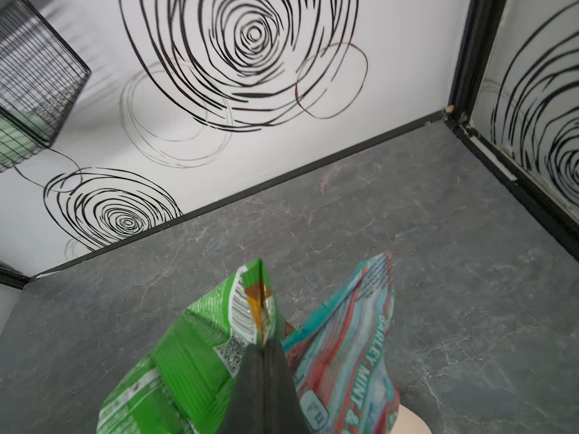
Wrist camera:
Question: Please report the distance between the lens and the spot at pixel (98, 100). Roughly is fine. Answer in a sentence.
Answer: It's roughly 37 cm from the lens.

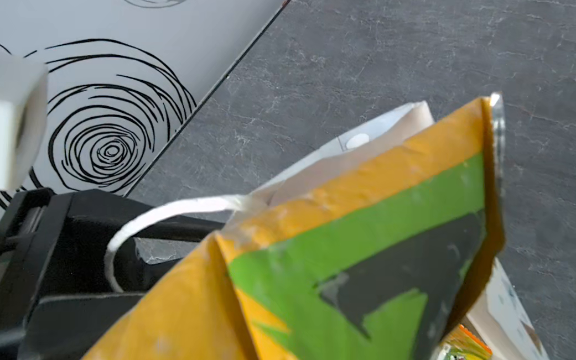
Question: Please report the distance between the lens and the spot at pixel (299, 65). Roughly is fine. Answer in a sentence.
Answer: It's roughly 55 cm from the lens.

